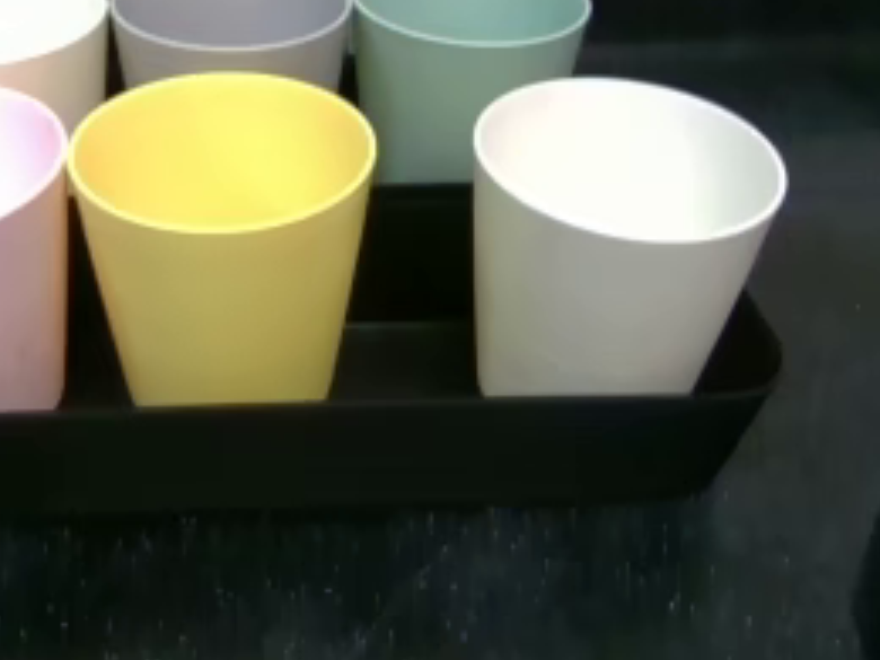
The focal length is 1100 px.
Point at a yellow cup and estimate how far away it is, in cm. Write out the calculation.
Pixel: (218, 157)
Edge pixels: (218, 72), (230, 400)
Size in pixels = √((230 - 218)² + (400 - 72)²) = 328 px
Physical size ≈ 8.9 cm
Depth = focal length × physical size / size in pixels = 1100 × 8.9 / 328 = 29.8 cm
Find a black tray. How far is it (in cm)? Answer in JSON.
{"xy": [407, 445], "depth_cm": 27.3}
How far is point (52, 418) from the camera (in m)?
0.262
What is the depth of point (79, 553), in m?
0.277
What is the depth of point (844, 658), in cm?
25.2
